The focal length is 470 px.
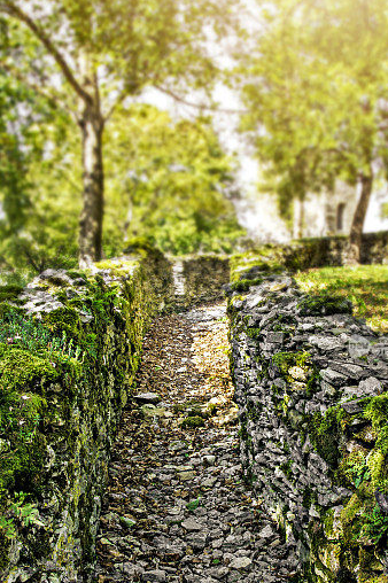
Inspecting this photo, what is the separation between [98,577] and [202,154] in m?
23.2

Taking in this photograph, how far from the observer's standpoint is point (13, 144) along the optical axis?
68.4 ft

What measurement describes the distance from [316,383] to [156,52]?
47.2ft

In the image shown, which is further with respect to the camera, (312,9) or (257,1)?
(257,1)

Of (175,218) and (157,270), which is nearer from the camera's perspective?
(157,270)

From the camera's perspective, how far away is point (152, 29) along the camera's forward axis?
15744 millimetres

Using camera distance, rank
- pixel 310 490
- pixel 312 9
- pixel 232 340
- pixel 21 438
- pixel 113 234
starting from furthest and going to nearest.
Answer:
1. pixel 113 234
2. pixel 312 9
3. pixel 232 340
4. pixel 310 490
5. pixel 21 438

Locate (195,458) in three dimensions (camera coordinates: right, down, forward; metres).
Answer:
(0.03, 2.60, 7.04)

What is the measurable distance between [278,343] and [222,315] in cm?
770

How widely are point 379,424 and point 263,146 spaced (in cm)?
2015

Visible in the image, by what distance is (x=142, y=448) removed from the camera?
7.31 m

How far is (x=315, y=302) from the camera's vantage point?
626cm

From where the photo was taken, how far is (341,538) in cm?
389

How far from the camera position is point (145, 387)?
9.27 m

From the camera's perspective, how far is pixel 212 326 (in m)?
12.7

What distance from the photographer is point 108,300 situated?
7949 millimetres

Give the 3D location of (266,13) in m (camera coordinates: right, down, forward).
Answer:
(2.42, -8.94, 16.24)

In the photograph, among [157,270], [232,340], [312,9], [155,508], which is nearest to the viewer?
[155,508]

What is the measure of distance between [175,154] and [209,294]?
53.5ft

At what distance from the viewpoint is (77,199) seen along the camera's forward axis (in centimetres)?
3565

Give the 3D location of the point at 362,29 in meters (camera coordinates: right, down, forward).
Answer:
(4.16, -6.37, 12.08)

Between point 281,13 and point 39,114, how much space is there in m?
10.3

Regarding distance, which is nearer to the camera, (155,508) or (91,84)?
(155,508)
